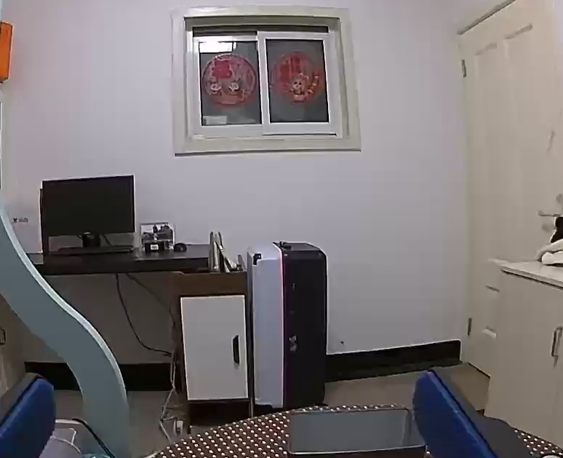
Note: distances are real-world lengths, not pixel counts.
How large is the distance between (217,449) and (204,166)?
193.0 centimetres

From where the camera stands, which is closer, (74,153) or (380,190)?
(74,153)

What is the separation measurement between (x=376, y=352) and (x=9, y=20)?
9.507 feet

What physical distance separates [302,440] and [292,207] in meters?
1.94

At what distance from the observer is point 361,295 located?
8.078 ft

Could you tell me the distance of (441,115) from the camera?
2468 millimetres

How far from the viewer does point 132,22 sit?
221.1 centimetres

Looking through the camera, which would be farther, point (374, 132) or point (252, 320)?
point (374, 132)

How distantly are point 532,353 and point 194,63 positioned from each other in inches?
84.62

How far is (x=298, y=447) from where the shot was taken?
47.7 cm

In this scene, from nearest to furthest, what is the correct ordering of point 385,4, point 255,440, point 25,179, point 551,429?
point 255,440 → point 551,429 → point 25,179 → point 385,4

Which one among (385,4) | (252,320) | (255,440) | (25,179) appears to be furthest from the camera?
(385,4)

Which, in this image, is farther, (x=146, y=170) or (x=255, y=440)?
(x=146, y=170)

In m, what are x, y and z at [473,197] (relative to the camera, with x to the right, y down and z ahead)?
(1.110, -0.186, 2.422)

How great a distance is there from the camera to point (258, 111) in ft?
7.99

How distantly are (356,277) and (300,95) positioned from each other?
1.05 meters

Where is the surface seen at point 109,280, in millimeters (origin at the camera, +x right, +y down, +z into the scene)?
(-909, 271, 2253)

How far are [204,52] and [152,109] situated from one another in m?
0.46

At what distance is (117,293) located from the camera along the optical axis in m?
2.27

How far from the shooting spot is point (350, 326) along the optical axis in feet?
8.10

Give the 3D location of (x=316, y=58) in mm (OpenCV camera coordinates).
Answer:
(212, -973, 2451)

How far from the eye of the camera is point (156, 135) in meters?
2.27

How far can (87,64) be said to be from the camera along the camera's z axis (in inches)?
85.93
